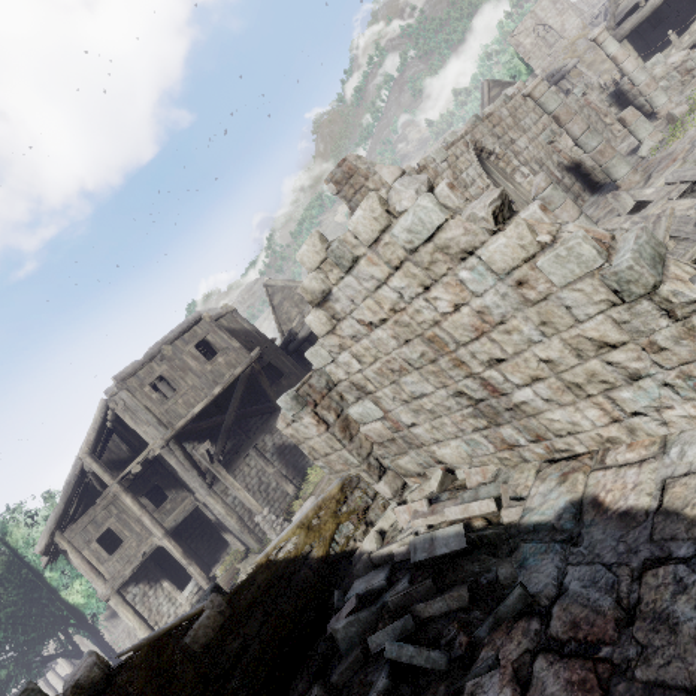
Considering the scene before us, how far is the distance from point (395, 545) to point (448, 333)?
9.69 feet

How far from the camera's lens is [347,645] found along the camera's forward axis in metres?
6.20

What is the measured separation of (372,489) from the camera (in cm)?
897

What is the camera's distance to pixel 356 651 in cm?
596

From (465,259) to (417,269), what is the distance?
65 cm

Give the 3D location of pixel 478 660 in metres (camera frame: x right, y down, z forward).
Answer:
(1.28, 3.02, 4.86)

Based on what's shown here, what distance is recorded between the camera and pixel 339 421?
8.82 metres

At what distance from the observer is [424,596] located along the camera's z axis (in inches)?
226

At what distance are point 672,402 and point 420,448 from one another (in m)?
3.96

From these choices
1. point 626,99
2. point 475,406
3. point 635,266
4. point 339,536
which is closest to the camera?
point 635,266

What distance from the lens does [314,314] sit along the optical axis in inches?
281

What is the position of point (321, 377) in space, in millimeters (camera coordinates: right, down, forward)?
(-474, 509, 8992)

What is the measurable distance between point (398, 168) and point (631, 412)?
838 centimetres

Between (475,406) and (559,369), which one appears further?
(475,406)

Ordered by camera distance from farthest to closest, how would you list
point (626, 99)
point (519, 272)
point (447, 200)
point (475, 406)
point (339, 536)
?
1. point (626, 99)
2. point (339, 536)
3. point (475, 406)
4. point (447, 200)
5. point (519, 272)

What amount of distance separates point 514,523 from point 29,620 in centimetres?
3140

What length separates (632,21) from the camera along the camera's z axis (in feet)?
63.4

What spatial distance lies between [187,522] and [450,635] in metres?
21.8

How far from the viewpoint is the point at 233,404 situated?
68.6 ft

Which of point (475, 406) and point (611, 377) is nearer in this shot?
point (611, 377)

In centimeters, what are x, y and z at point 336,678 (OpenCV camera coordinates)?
(-12, 393, 602)

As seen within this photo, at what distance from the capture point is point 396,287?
5.92 meters

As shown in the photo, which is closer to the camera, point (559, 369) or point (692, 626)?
point (692, 626)
